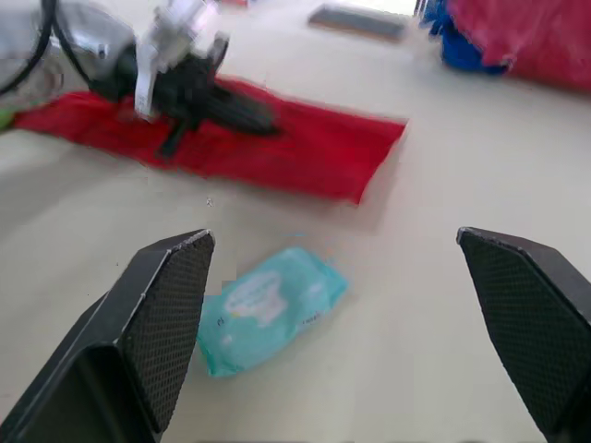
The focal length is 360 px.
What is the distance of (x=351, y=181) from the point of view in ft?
1.01

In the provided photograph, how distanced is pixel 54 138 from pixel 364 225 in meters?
0.32

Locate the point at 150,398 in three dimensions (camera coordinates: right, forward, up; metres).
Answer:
(-0.026, 0.063, -0.031)

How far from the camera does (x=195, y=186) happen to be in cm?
31.6

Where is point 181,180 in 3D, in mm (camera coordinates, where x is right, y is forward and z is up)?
(-102, 321, 36)

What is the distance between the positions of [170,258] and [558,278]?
75 millimetres

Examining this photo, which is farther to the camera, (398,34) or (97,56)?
(398,34)

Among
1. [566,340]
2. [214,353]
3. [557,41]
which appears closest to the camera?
[566,340]

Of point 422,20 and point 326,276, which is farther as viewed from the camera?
point 422,20

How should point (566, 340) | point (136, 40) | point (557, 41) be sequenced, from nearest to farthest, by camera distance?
point (566, 340)
point (136, 40)
point (557, 41)

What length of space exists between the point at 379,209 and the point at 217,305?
15.3 cm

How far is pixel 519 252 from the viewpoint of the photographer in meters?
0.08

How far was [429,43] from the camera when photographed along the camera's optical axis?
53.4 cm

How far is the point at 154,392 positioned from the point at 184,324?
0.054 ft

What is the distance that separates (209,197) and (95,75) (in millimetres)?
127

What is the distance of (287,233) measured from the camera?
28.4 cm

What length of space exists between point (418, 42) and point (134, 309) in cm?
59.3

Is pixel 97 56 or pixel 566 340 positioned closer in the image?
pixel 566 340

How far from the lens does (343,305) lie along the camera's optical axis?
24.2cm

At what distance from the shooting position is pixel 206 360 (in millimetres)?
215

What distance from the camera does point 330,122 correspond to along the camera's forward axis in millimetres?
377

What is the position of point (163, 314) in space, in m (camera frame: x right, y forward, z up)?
(-0.025, 0.068, -0.018)

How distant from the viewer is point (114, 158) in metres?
0.34
